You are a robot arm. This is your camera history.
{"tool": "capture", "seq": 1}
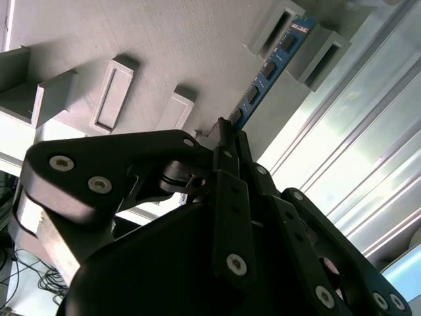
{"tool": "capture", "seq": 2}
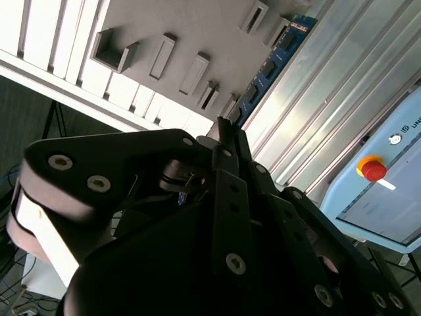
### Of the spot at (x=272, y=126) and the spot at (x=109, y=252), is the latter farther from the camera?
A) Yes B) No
B

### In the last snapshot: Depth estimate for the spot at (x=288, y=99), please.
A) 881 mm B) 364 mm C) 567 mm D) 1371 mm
B

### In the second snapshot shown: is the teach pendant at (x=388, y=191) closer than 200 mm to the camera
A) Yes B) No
B

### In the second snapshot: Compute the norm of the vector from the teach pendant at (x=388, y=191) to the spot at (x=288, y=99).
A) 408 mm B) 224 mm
B

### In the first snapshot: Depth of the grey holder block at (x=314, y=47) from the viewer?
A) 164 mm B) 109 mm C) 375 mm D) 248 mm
A

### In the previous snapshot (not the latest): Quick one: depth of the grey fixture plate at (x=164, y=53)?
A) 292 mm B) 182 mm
B

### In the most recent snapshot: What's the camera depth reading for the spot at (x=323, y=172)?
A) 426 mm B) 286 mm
A

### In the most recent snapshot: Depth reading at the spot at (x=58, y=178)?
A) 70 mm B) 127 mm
A

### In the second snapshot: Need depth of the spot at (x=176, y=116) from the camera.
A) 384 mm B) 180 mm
A

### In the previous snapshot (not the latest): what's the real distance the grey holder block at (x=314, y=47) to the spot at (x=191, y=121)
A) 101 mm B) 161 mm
A

